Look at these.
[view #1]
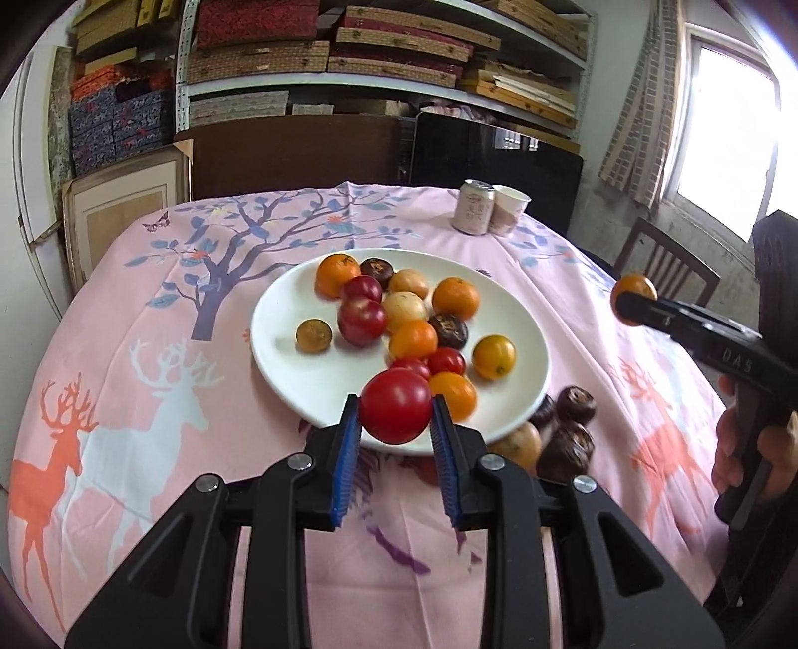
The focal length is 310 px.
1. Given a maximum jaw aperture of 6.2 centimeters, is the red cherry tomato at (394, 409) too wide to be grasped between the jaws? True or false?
false
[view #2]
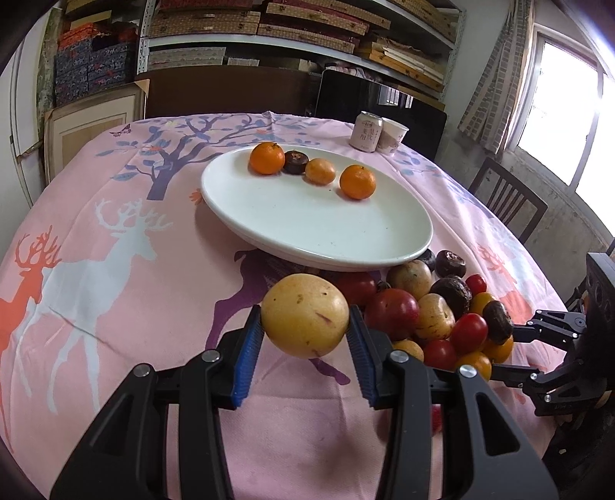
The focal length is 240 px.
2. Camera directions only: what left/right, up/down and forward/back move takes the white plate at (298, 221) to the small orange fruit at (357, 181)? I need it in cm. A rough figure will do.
7 to the right, 6 up, 4 forward
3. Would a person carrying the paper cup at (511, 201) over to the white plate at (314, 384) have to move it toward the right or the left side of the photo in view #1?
left
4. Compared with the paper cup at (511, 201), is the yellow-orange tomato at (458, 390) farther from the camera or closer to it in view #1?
closer
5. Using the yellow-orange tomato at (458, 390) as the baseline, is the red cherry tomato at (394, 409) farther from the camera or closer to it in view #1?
closer
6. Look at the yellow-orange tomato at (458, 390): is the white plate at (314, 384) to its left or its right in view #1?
left
